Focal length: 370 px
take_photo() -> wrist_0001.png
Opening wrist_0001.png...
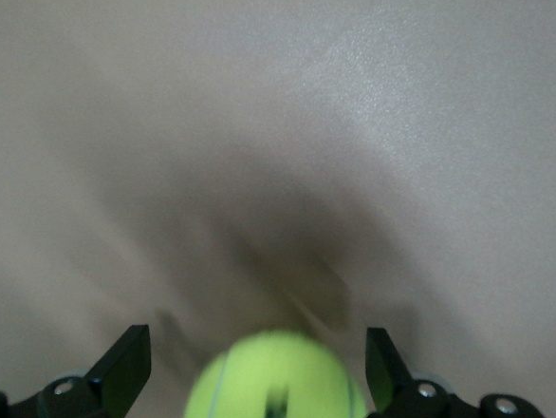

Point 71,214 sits 0.162 meters from the camera.
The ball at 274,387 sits 0.118 meters from the camera.
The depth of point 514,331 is 0.146 meters.
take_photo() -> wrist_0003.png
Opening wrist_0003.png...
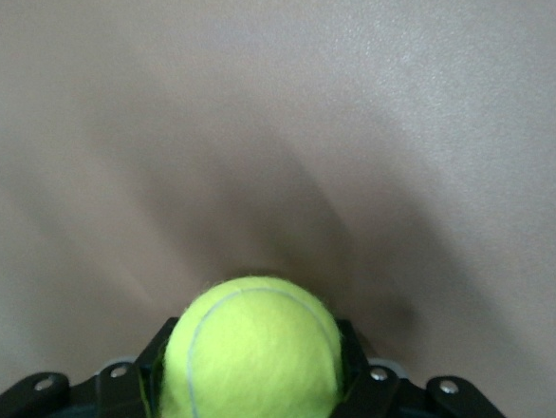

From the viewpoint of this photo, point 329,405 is 0.118 meters away.
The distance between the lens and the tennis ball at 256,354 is 0.117 meters.
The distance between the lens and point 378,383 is 0.108 meters.
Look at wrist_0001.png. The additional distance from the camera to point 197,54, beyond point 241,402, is 0.027 meters.
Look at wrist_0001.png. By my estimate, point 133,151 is 0.154 meters from the camera.
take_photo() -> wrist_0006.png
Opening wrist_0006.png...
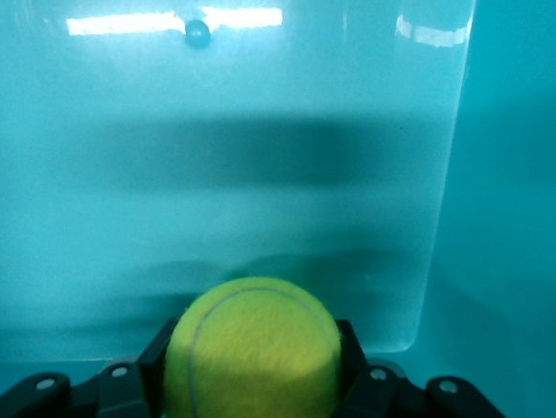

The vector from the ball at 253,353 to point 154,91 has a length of 0.107 meters.
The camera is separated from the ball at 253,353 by 0.120 meters.
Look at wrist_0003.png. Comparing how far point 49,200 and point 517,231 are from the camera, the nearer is point 517,231.
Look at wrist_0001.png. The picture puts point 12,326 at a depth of 0.175 meters.
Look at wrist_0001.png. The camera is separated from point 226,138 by 0.148 meters.
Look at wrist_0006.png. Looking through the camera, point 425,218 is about 0.178 meters away.
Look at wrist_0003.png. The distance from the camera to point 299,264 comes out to 0.151 meters.
